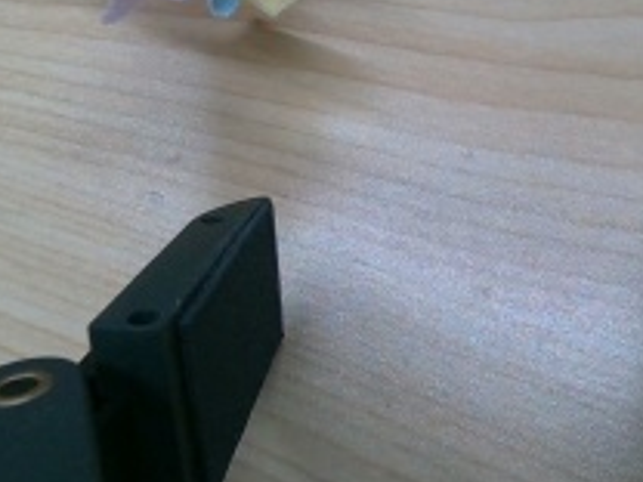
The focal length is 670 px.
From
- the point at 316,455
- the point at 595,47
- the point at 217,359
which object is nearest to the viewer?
the point at 217,359

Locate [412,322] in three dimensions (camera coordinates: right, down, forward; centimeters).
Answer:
(1.4, 1.3, 10.4)

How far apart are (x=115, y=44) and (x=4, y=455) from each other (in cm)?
10.3

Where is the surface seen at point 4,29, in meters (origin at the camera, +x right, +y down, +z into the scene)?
(-0.062, -0.043, 0.146)

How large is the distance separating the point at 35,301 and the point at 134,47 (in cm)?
5.4

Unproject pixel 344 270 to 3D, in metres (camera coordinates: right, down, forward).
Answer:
(0.004, 0.005, 0.110)

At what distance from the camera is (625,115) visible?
115 mm

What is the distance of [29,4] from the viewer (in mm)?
149

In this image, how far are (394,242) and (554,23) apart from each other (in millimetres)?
58

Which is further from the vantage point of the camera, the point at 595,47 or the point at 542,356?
the point at 595,47

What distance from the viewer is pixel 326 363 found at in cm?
10.3

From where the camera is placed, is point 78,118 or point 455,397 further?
point 78,118

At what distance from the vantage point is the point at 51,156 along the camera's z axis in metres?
0.129

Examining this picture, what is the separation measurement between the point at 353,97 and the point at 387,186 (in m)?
0.021

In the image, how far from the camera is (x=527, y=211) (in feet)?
0.359

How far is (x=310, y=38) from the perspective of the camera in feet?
0.440

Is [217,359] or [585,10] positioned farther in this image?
[585,10]

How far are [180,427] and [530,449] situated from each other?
2.03 inches

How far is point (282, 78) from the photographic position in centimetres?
13.0

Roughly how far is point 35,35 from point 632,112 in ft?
0.386

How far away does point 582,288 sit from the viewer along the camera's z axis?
0.102m

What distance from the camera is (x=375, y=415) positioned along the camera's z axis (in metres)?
0.098

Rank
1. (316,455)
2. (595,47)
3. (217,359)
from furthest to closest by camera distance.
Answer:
(595,47) > (316,455) > (217,359)
